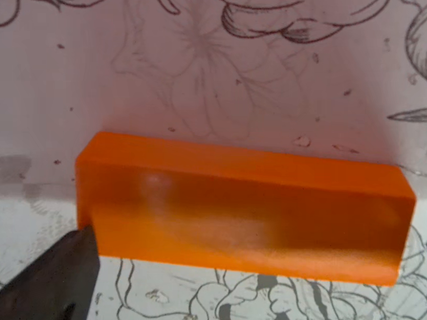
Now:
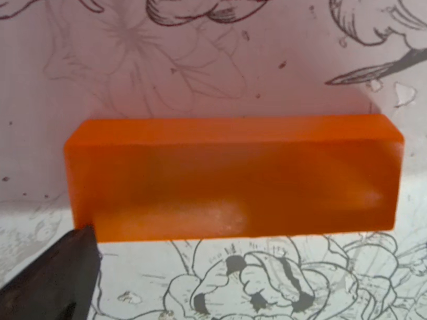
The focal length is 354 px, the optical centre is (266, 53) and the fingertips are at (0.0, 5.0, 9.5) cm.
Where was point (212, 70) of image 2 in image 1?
[276, 88]
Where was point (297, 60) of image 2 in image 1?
[363, 90]
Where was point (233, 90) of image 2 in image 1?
[294, 110]
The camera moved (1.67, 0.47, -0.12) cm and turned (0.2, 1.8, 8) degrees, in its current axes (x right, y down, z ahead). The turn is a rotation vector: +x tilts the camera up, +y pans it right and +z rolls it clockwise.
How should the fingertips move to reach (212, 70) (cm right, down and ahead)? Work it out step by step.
Match in image 1: (276, 88)
Lens distortion: small
Corrected for the turn = (276, 88) rotated by (-0.2, -1.8, -8) degrees = (270, 88)
Shift in x = 270 - 212 = 58 px
Pixels from centre = 270 - 266 = 4 px
Depth = (focal length * move right - pixels from centre * move ahead) / shift = (354 * 1.67 - 4 * (-0.12)) / 58 = (591.18 - (-0.48)) / 58 = 591.66 / 58 = 10.2 cm
Right of the camera = (x - centre x) * depth / focal length = (212 - 266) * 10.2 / 354 = -1.6 cm
Down from the camera = (y - centre y) * depth / focal length = (70 - 53) * 10.2 / 354 = 0.5 cm
Offset = (right, down, depth) - fingertips = (-1.6, 0.5, 10.2) - (0.0, 5.0, 9.5) = (-1.6, -4.5, 0.7) cm
Would the fingertips close on that exact spot? no
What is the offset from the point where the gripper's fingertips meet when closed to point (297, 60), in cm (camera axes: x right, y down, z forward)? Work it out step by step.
Match in image 1: (363, 90)
Lens distortion: small
Corrected for the turn = (363, 90) rotated by (-0.2, -1.8, -8) degrees = (355, 78)
Shift in x = 355 - 297 = 58 px
Pixels from centre = 355 - 266 = 89 px
Depth = (focal length * move right - pixels from centre * move ahead) / shift = (354 * 1.67 - 89 * (-0.12)) / 58 = (591.18 - (-10.68)) / 58 = 601.86 / 58 = 10.4 cm
Right of the camera = (x - centre x) * depth / focal length = (297 - 266) * 10.4 / 354 = 0.9 cm
Down from the camera = (y - centre y) * depth / focal length = (60 - 53) * 10.4 / 354 = 0.2 cm
Offset = (right, down, depth) - fingertips = (0.9, 0.2, 10.4) - (0.0, 5.0, 9.5) = (0.9, -4.8, 0.9) cm
Would the fingertips close on that exact spot? no
